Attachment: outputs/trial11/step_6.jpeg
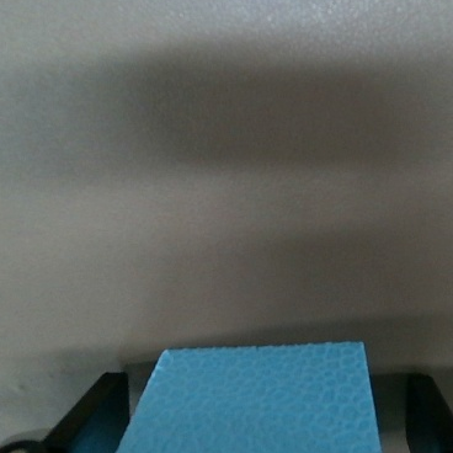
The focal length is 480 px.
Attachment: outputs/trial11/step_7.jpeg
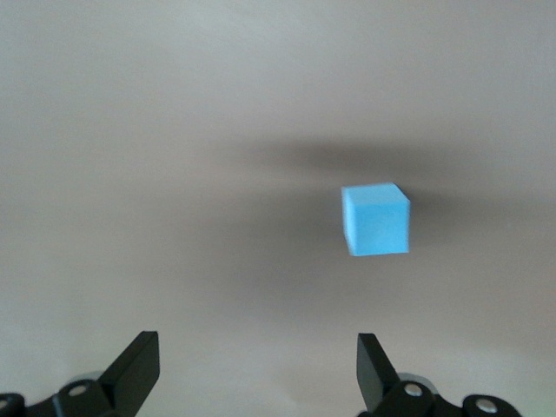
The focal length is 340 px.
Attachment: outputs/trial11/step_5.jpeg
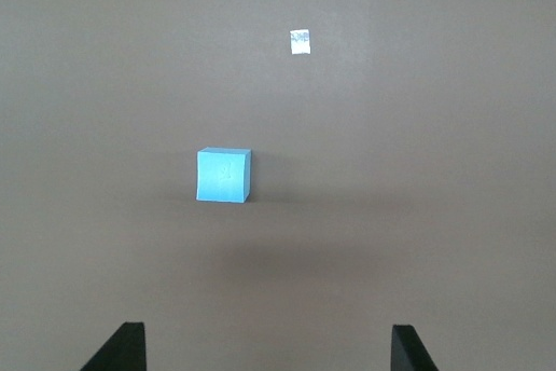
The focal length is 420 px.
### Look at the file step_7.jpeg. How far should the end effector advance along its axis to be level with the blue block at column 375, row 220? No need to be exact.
18 cm

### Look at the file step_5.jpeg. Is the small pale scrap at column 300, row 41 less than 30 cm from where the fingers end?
nope

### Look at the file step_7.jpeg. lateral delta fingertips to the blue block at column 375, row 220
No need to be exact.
right by 11 cm

